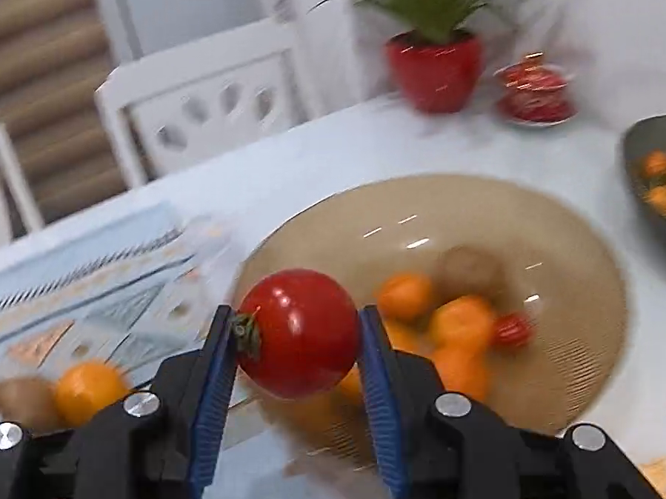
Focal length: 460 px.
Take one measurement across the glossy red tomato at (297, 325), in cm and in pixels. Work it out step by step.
Physical span ≈ 3.7 cm
Edge pixels: (296, 268), (300, 397)
Span in pixels = √((300 − 296)² + (397 − 268)²) = 129 px
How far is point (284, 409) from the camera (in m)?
0.25
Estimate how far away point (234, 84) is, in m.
0.78
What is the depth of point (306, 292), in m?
0.12
